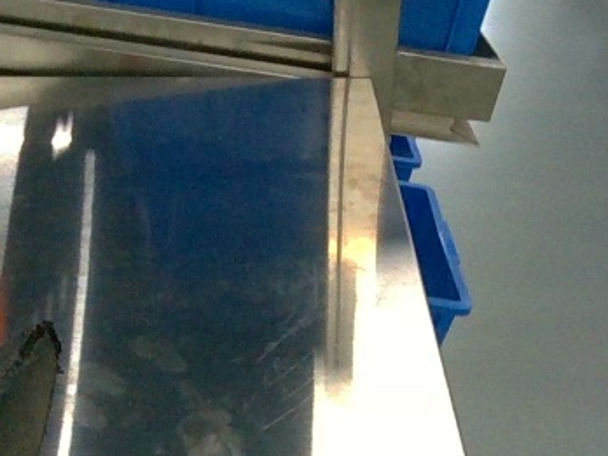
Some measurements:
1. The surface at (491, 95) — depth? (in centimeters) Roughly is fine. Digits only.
80
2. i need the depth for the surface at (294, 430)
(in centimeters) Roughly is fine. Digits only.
35
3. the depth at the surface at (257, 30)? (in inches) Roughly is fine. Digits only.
30
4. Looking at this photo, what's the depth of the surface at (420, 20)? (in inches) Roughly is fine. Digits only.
31
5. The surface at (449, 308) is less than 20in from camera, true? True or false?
false
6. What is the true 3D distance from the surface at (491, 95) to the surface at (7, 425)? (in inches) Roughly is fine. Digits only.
31
